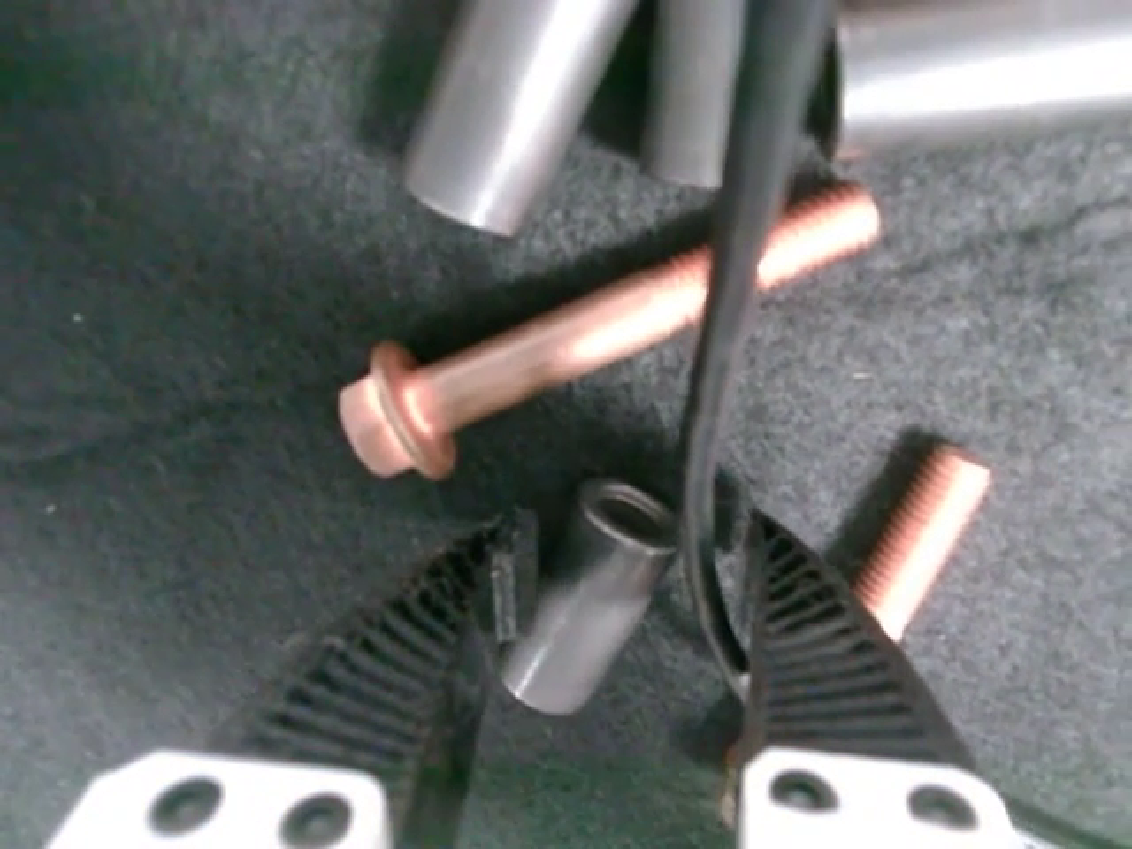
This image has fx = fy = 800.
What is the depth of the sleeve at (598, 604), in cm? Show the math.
Actual span ≈ 1.6 cm
Endpoints: (549, 582), (639, 623)
Apparent span = √((639 − 549)² + (623 − 582)²) = 99 px
Distance from the camera = focal length × actual span ÷ apparent span = 800 × 1.6 ÷ 99 = 12.9 cm
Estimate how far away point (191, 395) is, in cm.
15.0
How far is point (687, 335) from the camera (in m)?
0.132
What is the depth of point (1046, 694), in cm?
15.1
